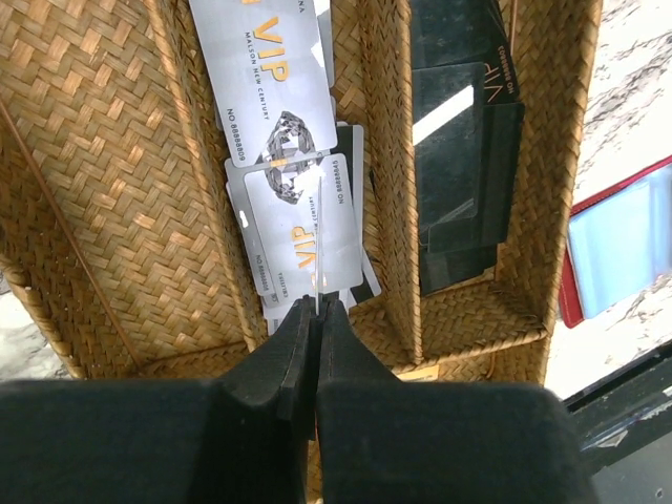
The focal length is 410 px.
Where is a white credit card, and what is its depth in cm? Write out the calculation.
Location: (263, 46)
Endpoints: (212, 85), (325, 65)
Apparent span = √((325 − 212)² + (85 − 65)²) = 115 px
Actual span ≈ 5.4 cm
Distance = focal length × actual span ÷ apparent span = 410 × 5.4 ÷ 115 = 19.3 cm
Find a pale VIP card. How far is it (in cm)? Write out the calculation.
Location: (284, 193)
Endpoints: (261, 239), (354, 220)
Apparent span = √((354 − 261)² + (239 − 220)²) = 95 px
Actual span ≈ 5.3 cm
Distance = focal length × actual span ÷ apparent span = 410 × 5.3 ÷ 95 = 22.9 cm
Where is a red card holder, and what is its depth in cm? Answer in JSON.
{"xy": [570, 303], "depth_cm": 31.3}
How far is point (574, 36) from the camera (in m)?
0.174
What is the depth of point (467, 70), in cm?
20.9
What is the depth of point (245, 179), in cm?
21.1
